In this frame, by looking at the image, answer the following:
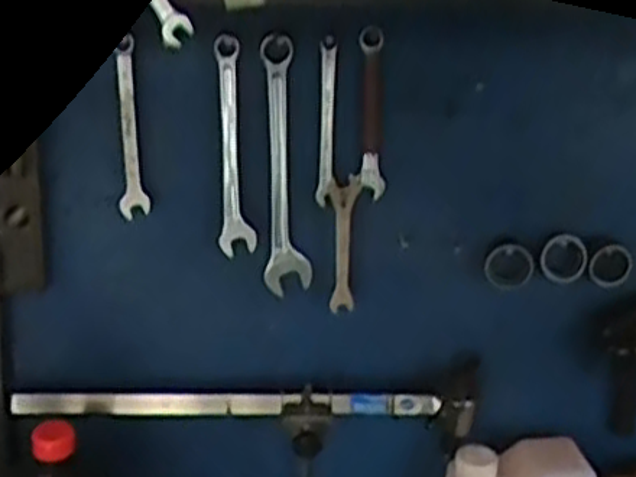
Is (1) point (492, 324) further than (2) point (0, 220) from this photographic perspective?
Yes

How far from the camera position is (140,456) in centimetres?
78.9

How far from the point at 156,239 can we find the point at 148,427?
0.173 metres

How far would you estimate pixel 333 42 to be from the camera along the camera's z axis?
69.9 cm

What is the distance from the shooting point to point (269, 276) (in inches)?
29.85

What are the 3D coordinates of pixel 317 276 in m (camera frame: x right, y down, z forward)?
(-0.001, 0.033, 0.761)

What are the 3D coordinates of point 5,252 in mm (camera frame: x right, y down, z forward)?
(-254, 11, 730)

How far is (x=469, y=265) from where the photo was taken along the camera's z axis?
0.778 m

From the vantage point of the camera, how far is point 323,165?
0.735 m

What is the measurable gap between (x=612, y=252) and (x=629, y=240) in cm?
33.3

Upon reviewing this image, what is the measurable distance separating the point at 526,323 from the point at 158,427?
351 millimetres

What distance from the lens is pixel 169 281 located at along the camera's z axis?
0.752 m

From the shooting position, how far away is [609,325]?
77.9 centimetres

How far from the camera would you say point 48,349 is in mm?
764

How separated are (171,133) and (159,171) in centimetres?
3.2

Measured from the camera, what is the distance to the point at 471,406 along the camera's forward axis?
0.774 meters

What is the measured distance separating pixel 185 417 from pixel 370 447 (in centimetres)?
16.6

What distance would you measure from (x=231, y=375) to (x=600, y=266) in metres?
0.338

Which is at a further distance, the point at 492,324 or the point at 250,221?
the point at 492,324

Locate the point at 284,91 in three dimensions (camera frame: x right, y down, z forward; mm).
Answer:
(-27, -117, 708)
